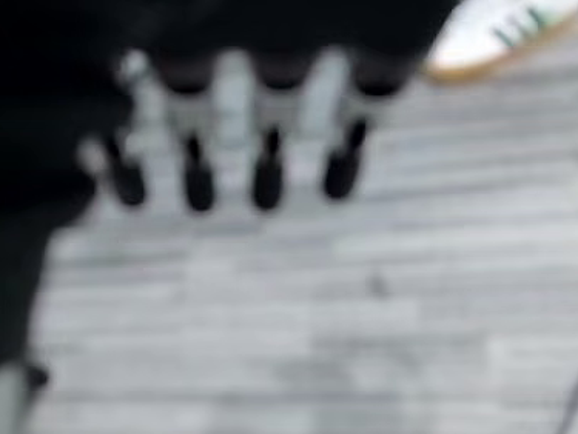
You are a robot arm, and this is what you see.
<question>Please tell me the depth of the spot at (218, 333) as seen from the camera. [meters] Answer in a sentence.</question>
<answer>The spot at (218, 333) is at a depth of 0.63m.</answer>
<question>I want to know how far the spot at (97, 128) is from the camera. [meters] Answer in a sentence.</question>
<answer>Along the camera's viewing axis, the spot at (97, 128) is 0.08m out.</answer>
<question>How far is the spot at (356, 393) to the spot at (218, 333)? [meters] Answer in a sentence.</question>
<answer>From the spot at (356, 393) to the spot at (218, 333) it is 0.19m.</answer>
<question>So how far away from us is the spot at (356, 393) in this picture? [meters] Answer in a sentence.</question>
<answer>From the lens, the spot at (356, 393) is about 0.57m away.</answer>
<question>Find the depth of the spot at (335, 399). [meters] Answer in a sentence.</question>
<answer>The camera sees the spot at (335, 399) at a depth of 0.56m.</answer>
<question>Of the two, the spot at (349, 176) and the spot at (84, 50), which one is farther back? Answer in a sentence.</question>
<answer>Looking at the spot at (349, 176) and the spot at (84, 50), the one further back is the spot at (349, 176).</answer>
